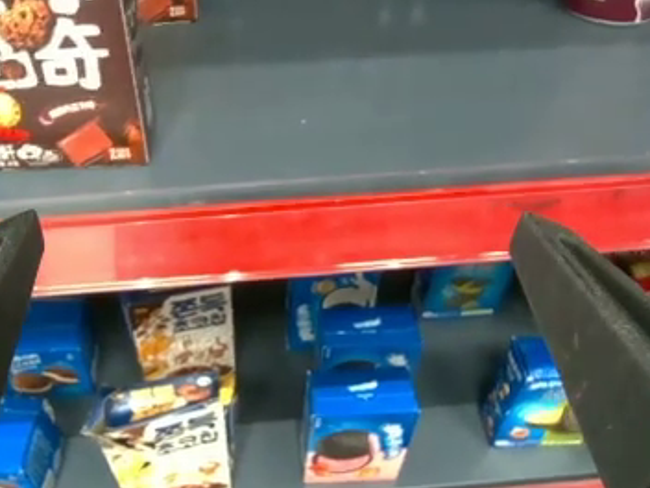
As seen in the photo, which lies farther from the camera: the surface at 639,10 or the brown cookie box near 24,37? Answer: surface at 639,10
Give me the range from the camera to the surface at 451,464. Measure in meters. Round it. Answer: 0.60
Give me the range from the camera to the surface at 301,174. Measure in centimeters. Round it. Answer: 31
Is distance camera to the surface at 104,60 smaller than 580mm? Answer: Yes.
